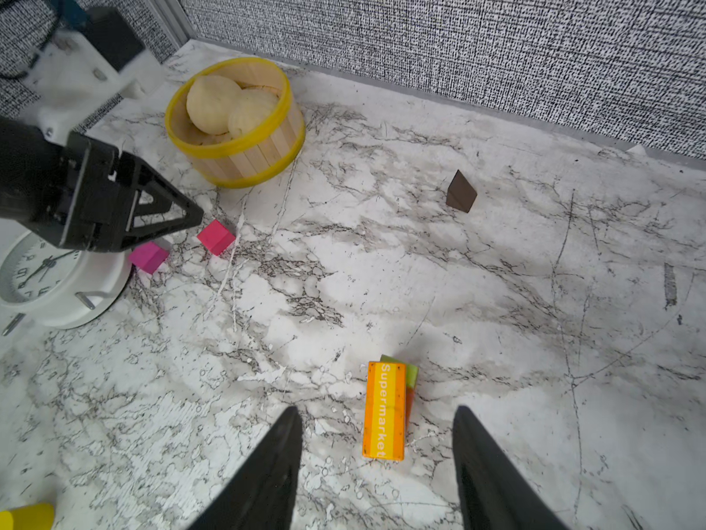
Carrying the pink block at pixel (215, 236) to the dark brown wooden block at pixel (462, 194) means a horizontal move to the right in the frame.
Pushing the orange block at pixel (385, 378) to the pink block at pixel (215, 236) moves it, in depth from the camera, farther
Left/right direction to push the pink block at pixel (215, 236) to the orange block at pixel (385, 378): right.
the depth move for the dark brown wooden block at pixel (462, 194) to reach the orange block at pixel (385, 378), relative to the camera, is closer
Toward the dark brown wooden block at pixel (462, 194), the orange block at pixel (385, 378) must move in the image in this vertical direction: up.
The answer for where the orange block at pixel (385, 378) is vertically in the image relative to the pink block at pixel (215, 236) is down.
